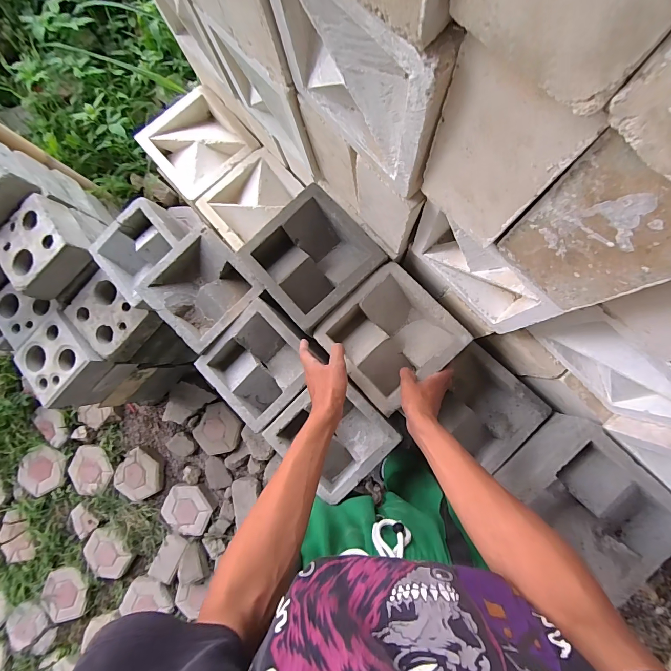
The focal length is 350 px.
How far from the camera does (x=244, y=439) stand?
53.35 inches

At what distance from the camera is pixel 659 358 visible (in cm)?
35.6

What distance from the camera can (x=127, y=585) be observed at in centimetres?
140.3

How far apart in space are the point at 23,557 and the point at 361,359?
1.771 m

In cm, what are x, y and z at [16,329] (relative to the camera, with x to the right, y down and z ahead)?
(-92.4, -1.9, 101.1)

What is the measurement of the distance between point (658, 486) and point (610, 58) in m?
0.605

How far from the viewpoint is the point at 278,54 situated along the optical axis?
39.1cm

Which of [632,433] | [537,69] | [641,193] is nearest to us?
[537,69]

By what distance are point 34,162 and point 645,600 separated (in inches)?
97.62

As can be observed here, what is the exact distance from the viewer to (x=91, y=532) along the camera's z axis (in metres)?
1.420

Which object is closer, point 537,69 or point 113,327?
point 537,69

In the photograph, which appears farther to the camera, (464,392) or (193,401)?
(193,401)

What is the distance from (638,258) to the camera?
9.54 inches

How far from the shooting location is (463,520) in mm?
419

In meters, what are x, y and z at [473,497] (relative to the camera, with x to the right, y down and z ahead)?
(0.166, 0.195, 0.418)

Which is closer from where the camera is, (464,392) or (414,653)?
(414,653)

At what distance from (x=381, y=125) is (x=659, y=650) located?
74.91 inches

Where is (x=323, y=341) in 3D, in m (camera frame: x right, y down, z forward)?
(-0.021, 0.011, 0.621)

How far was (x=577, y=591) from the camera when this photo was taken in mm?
311

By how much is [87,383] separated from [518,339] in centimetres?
110.9

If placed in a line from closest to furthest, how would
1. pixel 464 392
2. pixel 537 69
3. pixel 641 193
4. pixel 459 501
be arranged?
pixel 537 69, pixel 641 193, pixel 459 501, pixel 464 392

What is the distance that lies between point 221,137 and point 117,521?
4.963 ft

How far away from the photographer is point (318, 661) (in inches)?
8.86
